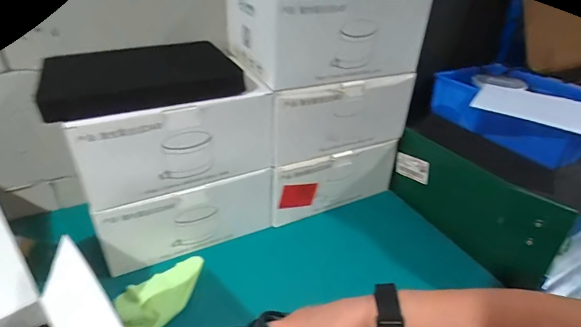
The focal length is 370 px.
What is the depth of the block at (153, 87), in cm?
54.0
